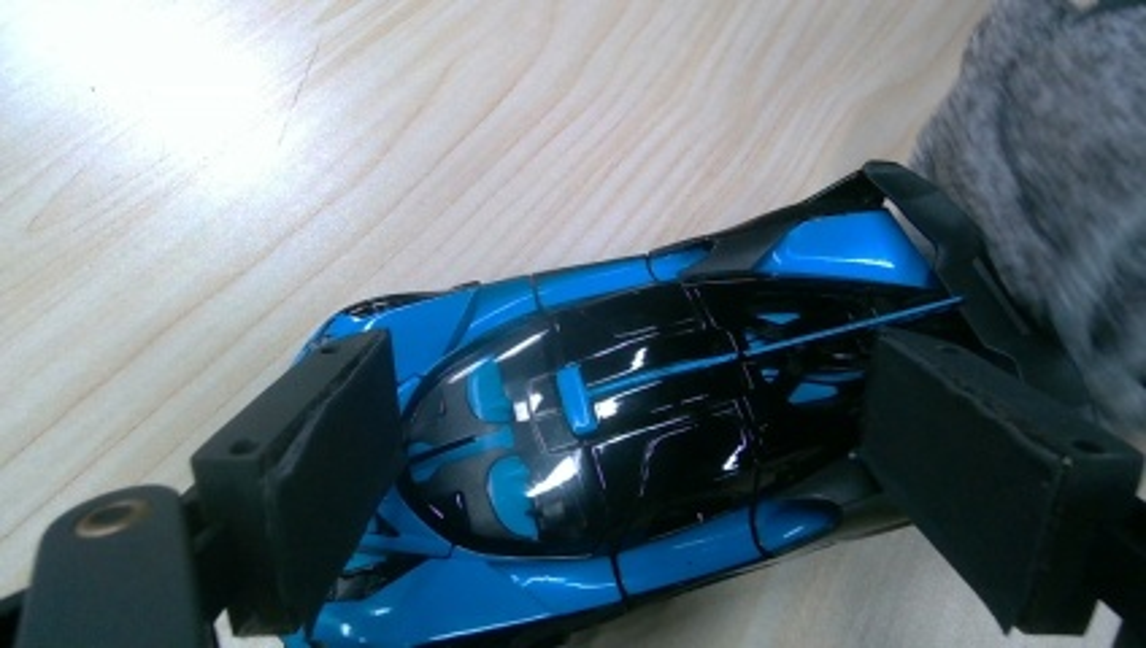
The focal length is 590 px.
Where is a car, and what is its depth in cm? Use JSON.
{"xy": [631, 390], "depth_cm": 9.6}
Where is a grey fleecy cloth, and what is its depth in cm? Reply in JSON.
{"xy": [1036, 101], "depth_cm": 11.2}
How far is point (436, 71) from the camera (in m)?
0.18
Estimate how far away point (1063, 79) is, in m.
0.11
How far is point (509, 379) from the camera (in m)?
0.10
